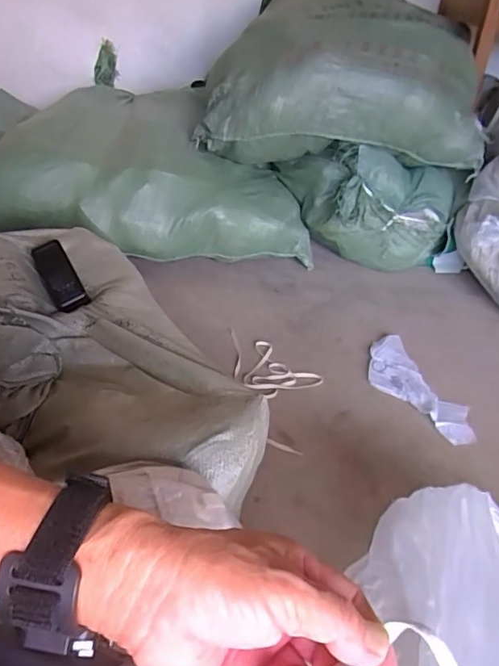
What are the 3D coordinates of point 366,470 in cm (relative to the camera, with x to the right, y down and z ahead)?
(19.9, 23.3, 90.0)

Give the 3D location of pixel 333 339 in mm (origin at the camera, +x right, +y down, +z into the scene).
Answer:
(193, 13, 1191)

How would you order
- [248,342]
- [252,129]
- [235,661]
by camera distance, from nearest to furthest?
[235,661], [248,342], [252,129]

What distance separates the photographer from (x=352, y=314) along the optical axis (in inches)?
51.38

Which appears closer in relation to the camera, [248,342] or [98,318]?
[98,318]

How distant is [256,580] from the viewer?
219 millimetres

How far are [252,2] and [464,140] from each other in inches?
43.33

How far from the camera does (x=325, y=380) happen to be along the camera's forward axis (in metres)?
1.07

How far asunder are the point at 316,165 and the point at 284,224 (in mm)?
199

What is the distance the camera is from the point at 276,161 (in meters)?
1.45

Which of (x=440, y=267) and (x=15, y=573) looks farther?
(x=440, y=267)

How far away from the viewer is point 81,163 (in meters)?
1.25

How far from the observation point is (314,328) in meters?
1.23

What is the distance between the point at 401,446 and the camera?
3.055ft

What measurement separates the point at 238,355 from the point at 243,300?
0.734 feet

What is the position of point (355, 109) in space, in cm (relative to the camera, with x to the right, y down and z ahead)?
(27.3, -57.9, 129.6)

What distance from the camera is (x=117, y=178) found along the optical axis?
124.9cm

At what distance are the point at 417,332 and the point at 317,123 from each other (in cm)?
59.2

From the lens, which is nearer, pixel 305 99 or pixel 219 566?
pixel 219 566

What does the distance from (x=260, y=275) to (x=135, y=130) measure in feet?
1.94

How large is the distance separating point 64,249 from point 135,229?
40.7 cm

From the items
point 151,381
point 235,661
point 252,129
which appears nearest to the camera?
point 235,661

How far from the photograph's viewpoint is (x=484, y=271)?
1329mm
